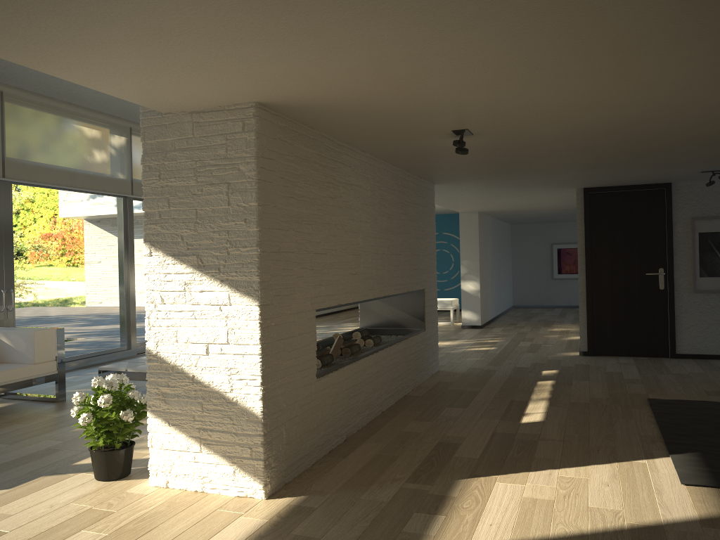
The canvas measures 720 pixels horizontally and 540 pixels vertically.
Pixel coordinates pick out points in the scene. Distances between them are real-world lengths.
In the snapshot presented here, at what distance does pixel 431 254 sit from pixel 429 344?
3.02 ft

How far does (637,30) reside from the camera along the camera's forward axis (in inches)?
87.2

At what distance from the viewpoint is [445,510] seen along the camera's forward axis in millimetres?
2880

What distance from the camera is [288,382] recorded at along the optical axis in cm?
333

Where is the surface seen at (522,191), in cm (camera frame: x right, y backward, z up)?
(195, -746, 84)

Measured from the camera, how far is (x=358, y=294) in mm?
4330

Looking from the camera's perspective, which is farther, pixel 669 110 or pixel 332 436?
pixel 332 436

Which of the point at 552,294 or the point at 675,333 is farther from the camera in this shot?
the point at 552,294

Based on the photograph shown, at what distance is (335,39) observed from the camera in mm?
2225

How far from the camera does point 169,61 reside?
2425mm

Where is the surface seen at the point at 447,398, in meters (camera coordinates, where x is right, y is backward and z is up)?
(0.73, -5.21, -1.14)

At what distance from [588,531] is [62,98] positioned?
22.1 ft

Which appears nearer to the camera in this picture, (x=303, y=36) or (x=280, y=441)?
(x=303, y=36)

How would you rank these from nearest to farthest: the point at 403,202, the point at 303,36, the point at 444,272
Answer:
1. the point at 303,36
2. the point at 403,202
3. the point at 444,272

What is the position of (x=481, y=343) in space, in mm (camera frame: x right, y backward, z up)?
(1674, -8555, -1118)

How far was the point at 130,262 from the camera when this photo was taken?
8042 mm

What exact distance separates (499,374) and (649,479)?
3020 mm

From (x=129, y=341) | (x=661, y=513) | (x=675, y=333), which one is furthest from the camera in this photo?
(x=129, y=341)

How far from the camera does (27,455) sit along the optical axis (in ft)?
12.8

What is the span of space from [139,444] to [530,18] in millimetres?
3464

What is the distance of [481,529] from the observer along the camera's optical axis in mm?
2667

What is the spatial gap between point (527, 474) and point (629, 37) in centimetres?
222

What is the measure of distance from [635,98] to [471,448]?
2.19m
